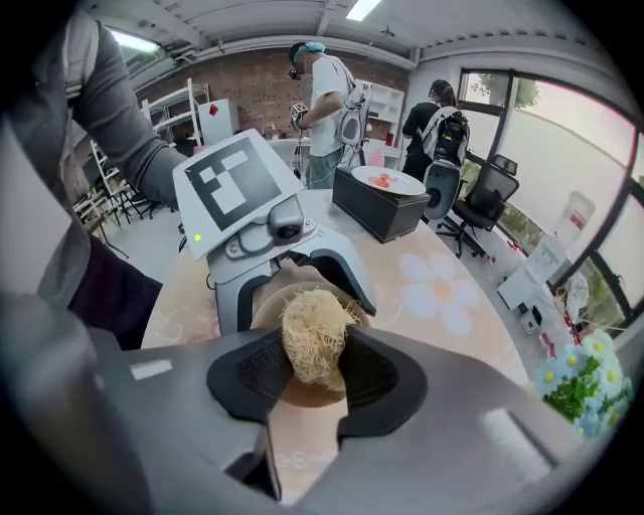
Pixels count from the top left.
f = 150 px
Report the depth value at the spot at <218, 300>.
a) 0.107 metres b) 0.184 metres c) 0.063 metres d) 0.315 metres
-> a)
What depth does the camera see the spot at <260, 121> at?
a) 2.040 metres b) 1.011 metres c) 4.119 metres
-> a)
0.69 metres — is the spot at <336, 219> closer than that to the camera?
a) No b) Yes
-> b)
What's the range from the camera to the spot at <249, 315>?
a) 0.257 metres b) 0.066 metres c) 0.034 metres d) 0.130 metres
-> d)
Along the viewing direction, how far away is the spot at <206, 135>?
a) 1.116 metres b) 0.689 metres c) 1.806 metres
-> c)
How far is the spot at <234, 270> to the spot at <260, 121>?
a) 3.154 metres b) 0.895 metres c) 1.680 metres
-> a)
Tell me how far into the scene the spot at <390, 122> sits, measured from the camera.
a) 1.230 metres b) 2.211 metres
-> b)
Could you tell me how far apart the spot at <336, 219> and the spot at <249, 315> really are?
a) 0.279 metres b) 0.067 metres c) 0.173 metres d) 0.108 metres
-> a)
